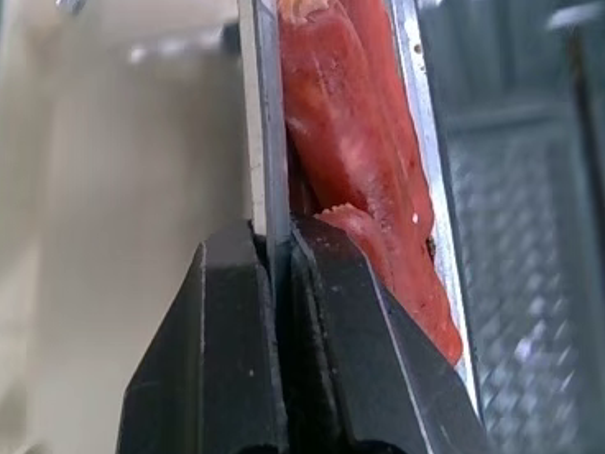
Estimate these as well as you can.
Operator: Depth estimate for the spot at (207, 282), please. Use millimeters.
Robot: ~77 mm
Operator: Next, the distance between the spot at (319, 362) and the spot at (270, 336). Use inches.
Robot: ~0.2 in
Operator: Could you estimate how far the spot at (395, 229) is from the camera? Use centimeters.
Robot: ~11.5 cm
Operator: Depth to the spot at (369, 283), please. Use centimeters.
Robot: ~7.5 cm
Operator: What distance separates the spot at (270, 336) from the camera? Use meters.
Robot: ~0.069 m
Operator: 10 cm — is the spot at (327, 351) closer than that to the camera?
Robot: yes
